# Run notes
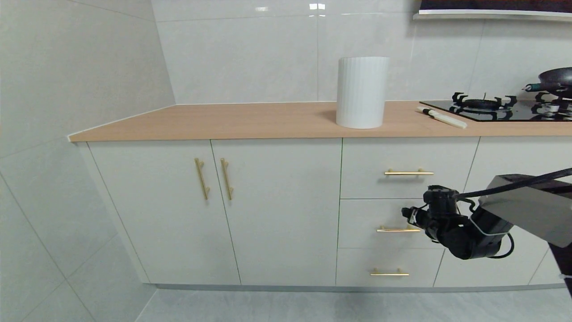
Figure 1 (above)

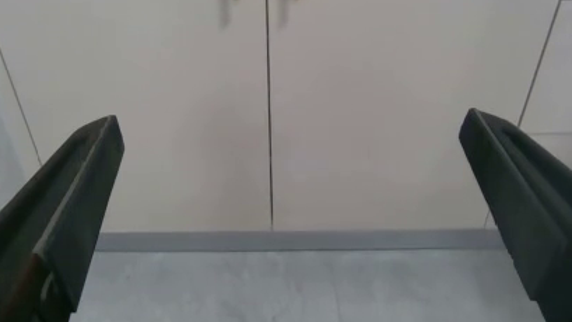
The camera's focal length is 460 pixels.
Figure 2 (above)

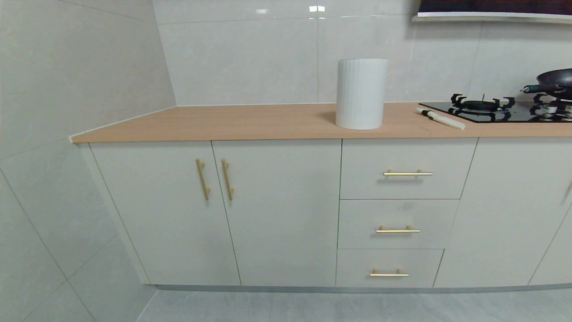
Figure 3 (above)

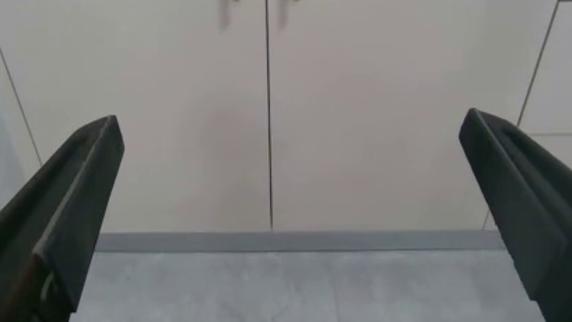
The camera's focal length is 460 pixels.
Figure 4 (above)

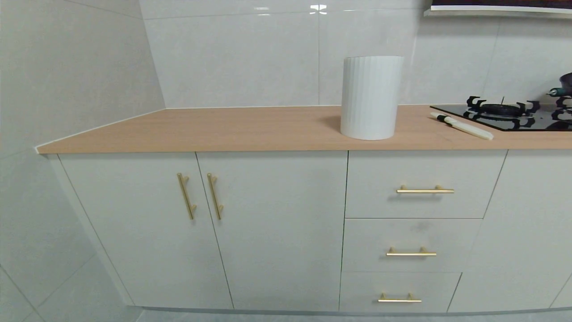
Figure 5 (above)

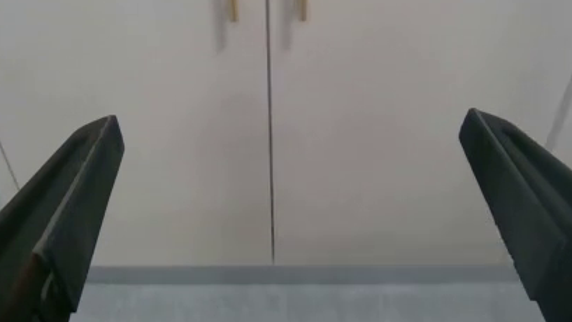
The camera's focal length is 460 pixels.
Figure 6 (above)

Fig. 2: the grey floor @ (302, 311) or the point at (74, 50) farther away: grey floor @ (302, 311)
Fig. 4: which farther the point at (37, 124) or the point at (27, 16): point at (37, 124)
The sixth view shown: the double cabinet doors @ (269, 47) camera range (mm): 580
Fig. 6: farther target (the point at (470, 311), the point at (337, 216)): point at (470, 311)
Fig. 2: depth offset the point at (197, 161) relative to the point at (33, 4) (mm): 187
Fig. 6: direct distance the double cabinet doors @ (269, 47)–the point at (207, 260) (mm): 421
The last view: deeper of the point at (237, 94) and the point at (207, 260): point at (207, 260)
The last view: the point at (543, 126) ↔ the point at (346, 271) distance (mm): 453
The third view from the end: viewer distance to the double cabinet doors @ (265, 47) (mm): 672
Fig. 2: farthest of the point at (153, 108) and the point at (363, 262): point at (363, 262)
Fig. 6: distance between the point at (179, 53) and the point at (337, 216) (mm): 375
